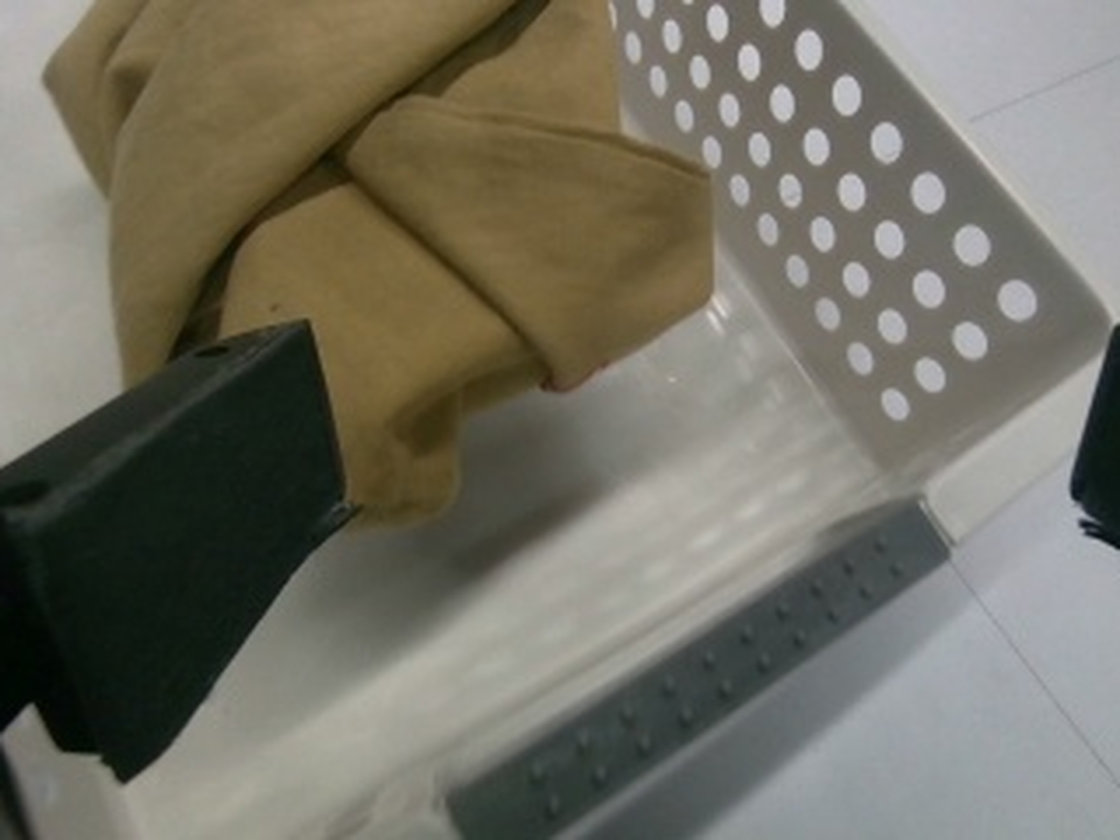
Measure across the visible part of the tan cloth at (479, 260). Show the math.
True span: about 11.1 cm
Endpoints: (113, 260), (708, 260)
Apparent span = 708 - 113 = 595 px
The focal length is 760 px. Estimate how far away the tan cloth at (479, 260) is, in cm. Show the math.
Depth = focal length * true span / apparent span = 760 * 11.1 / 595 = 14.2 cm
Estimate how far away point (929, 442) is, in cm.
19.1
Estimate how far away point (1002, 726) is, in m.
0.191
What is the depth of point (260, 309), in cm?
12.6
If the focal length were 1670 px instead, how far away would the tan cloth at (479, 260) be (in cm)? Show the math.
Depth = focal length * true span / apparent span = 1670 * 11.1 / 595 = 31.2 cm
